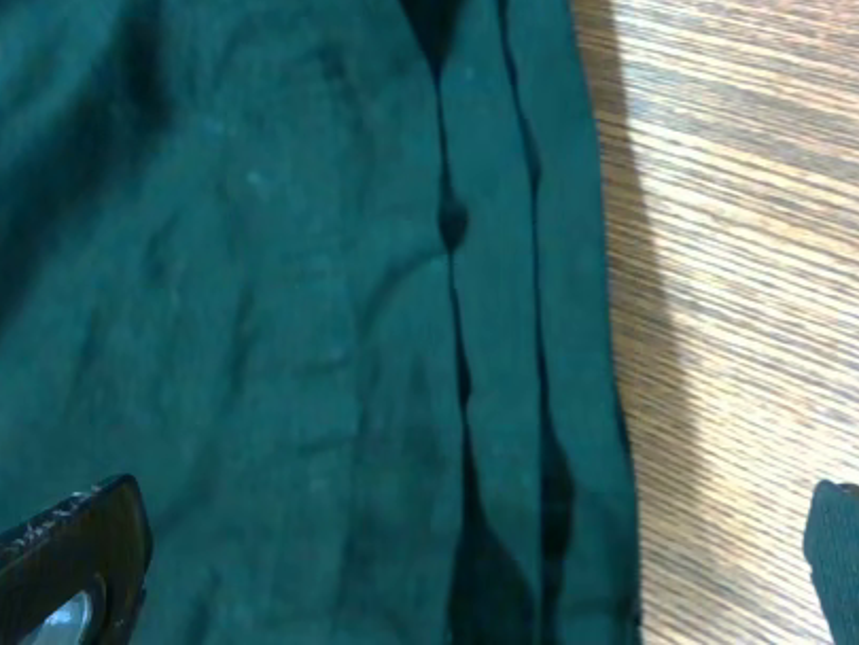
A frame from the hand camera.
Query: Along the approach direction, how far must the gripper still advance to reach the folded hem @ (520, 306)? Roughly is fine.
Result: In the gripper's forward direction, the gap from the tips to the folded hem @ (520, 306) measures 8 cm.
